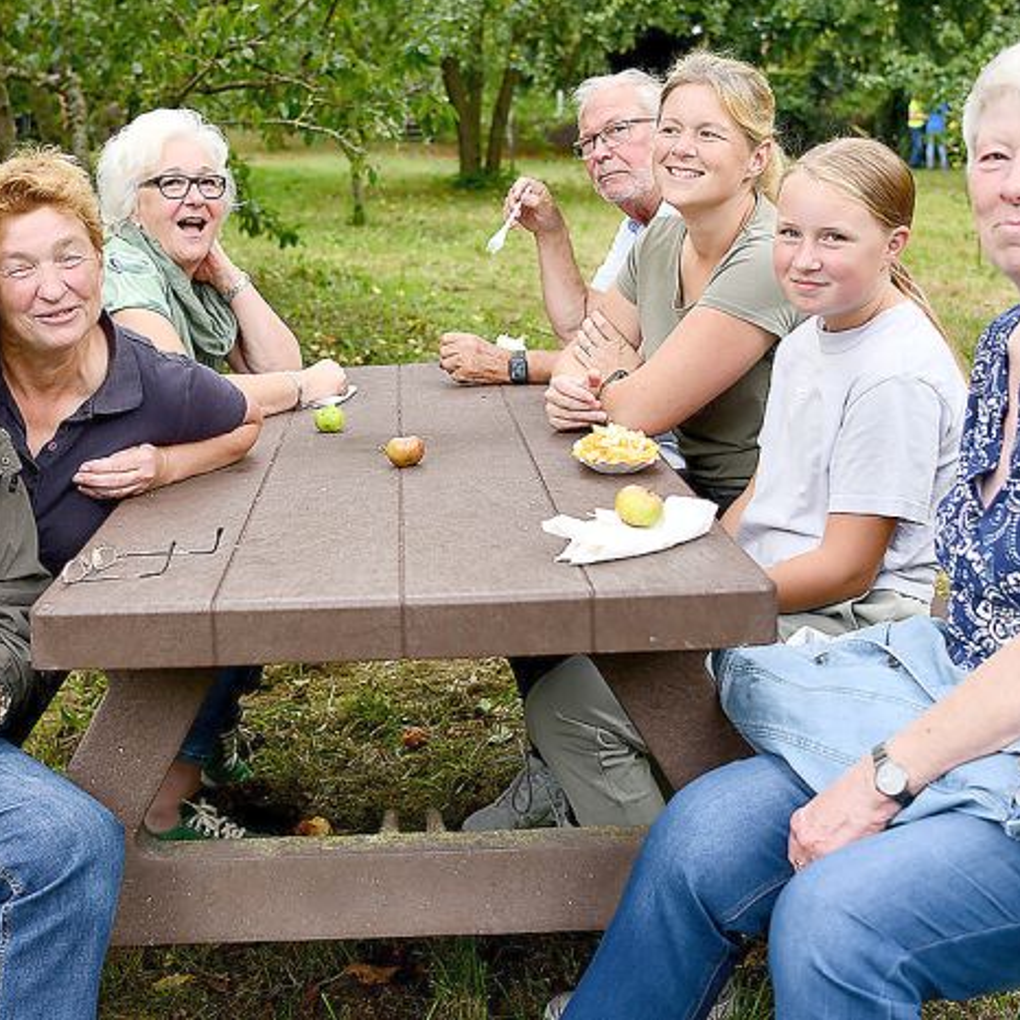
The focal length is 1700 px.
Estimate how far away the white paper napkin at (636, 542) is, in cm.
244.9
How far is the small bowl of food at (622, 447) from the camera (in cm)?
295.9
